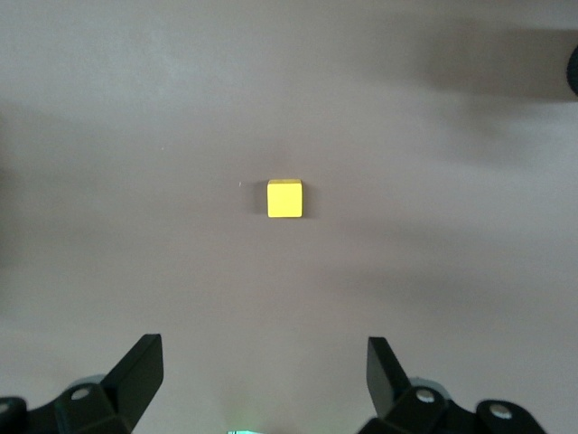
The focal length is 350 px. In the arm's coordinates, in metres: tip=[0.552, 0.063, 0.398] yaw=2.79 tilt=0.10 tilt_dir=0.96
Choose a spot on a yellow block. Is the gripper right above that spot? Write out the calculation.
Yellow block: pixel (284, 192)
Going straight down, the gripper lands at: (287, 207)
Gap right in the picture ≈ -0.005 m
Gap up in the picture ≈ 0.023 m
Picture right, in the arm's axes = (cos(yaw), sin(yaw)) = (cos(2.79), sin(2.79)) = (-0.939, 0.344)
Picture up, in the arm's axes = (-sin(yaw), cos(yaw)) = (-0.344, -0.939)
Move = gap right * picture right + gap up * picture up = -0.005 * (-0.939, 0.344) + 0.023 * (-0.344, -0.939) = (-0.003, -0.023) m
Goal = tip + move = (0.552, 0.063) + (-0.003, -0.023) = (0.549, 0.040) m
Length of the move = sqrt((-0.003)^2 + (-0.023)^2) = 0.023 m
Lined up (within 0.02 m)? 0.023 >= 0.02, so no
